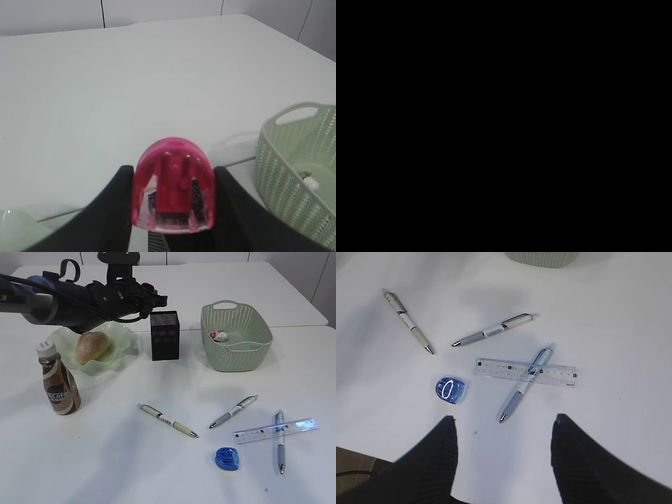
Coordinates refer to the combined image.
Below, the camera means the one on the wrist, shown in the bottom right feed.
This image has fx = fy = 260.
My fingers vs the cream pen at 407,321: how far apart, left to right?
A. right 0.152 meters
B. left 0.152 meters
B

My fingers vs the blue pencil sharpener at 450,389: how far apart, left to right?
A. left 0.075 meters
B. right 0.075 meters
A

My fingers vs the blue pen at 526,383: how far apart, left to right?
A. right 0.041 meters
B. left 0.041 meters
A

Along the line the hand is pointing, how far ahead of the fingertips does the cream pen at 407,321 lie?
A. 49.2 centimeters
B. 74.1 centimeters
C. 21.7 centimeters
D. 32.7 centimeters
D

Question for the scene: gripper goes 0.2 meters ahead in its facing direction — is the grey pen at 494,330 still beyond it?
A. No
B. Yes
B

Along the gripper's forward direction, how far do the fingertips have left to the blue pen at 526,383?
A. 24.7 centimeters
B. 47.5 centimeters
A

